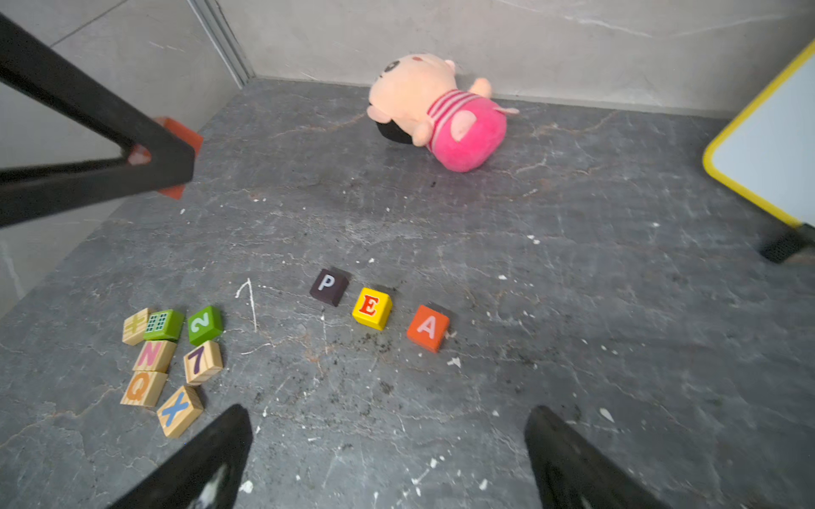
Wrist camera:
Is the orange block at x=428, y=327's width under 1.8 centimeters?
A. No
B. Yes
A
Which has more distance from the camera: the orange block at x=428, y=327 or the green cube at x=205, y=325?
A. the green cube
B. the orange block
A
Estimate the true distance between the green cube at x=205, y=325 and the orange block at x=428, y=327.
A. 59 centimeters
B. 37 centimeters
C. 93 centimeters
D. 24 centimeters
D
